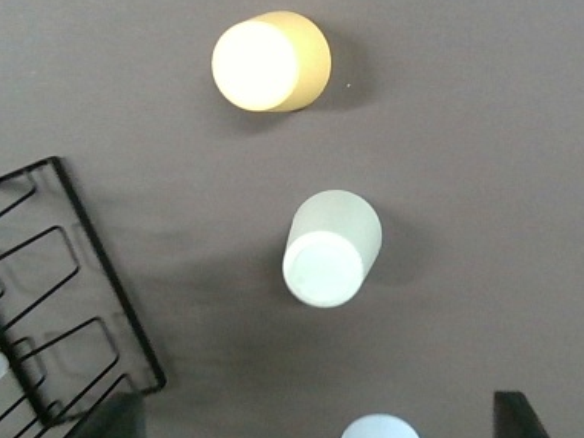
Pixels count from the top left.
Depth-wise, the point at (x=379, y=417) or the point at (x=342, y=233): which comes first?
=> The point at (x=342, y=233)
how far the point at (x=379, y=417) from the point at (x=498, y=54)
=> ~0.330 m
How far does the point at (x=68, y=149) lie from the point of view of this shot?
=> ~0.511 m
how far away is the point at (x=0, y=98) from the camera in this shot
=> ~0.509 m
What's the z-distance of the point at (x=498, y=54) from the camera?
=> ~0.430 m
